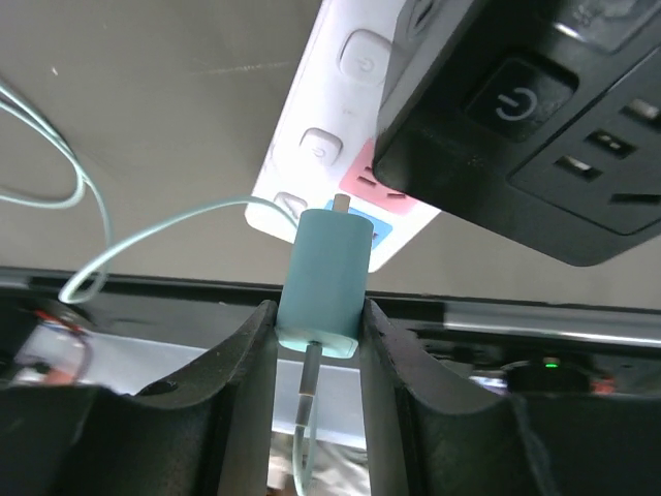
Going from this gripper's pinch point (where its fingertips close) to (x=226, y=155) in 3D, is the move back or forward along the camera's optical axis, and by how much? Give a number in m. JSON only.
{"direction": "forward", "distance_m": 0.070}

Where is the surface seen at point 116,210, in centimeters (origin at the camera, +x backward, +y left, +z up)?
(-29.1, 15.5, 3.0)

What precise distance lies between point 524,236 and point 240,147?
161mm

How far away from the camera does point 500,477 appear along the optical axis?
0.040 m

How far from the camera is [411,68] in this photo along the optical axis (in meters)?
0.074

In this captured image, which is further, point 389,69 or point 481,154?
point 389,69

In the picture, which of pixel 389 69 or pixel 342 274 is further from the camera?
pixel 342 274

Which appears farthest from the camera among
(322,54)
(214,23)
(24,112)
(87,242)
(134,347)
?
(134,347)

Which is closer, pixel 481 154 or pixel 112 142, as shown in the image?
pixel 481 154

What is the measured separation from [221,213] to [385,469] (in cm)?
20.9

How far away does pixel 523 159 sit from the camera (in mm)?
72

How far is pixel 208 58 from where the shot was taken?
172mm

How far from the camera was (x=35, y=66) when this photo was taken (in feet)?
0.645

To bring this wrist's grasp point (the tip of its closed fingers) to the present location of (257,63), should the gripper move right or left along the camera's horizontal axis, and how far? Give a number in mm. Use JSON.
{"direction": "left", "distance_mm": 27}

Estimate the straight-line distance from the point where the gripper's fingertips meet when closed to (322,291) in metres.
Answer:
0.024

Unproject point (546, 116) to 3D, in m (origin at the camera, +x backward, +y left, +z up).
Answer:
(-0.063, -0.034, 0.021)

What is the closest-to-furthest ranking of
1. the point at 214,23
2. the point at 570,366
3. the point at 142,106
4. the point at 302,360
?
the point at 214,23 < the point at 142,106 < the point at 570,366 < the point at 302,360

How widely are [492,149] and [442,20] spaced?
0.075 ft

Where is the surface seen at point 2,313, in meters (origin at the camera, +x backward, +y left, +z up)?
(-0.483, 0.396, -0.075)

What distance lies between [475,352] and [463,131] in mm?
303

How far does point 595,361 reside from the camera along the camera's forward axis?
29.3 cm

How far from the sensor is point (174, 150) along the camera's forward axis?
0.224m

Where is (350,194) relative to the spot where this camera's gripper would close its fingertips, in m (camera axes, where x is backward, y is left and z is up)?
(-0.028, -0.013, 0.045)

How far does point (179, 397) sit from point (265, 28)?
14.3cm

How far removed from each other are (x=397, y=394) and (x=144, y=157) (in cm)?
21.7

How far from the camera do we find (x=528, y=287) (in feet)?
0.845

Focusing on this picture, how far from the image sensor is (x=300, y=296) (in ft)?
0.415
